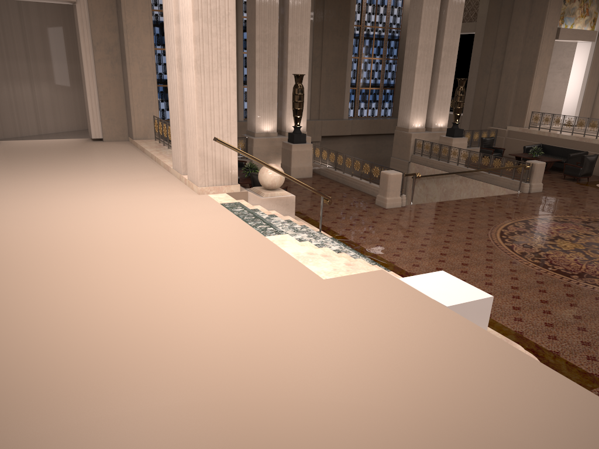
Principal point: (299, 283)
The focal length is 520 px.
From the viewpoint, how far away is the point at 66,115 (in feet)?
64.2

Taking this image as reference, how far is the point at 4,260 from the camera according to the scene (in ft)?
18.6

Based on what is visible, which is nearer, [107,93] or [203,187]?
[203,187]

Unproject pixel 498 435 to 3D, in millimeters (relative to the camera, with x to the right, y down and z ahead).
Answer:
(1250, 959, 3245)

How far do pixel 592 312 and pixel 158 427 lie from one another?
6.43 metres

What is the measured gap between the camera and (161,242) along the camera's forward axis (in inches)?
253

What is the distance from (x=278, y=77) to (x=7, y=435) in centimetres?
1475

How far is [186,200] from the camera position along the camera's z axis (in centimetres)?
832

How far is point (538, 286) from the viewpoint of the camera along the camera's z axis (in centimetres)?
803

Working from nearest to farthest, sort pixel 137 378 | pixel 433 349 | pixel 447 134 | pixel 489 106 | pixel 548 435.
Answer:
pixel 548 435, pixel 137 378, pixel 433 349, pixel 447 134, pixel 489 106

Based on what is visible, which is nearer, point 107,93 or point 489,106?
point 107,93

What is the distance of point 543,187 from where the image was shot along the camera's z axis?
48.7ft

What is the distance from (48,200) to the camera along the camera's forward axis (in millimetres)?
8038

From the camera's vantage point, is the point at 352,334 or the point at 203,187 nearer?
the point at 352,334

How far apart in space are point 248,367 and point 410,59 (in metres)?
16.3

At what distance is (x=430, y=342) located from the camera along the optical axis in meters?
4.32

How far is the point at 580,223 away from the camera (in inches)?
453

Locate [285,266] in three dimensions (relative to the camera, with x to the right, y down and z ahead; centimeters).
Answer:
(-16, -19, 579)

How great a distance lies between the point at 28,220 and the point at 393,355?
5530mm

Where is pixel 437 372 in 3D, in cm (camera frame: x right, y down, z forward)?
(104, 67, 389)

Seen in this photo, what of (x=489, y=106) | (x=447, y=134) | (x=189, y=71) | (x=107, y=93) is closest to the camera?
(x=189, y=71)

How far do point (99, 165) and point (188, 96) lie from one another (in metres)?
3.38

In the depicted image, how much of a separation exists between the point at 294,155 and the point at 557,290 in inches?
342
